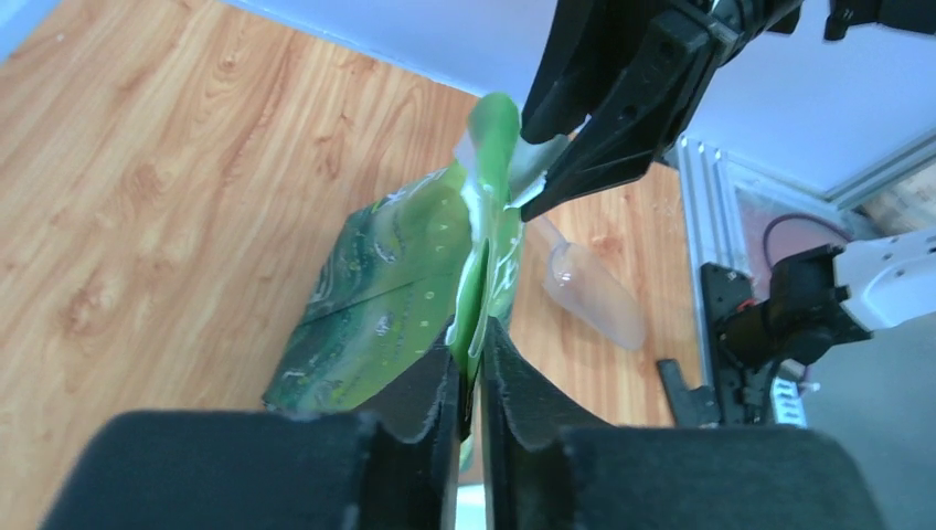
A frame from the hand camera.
the scoop z distance from camera:
19.8 in.
the scoop lateral offset:
Right 4.5 in.
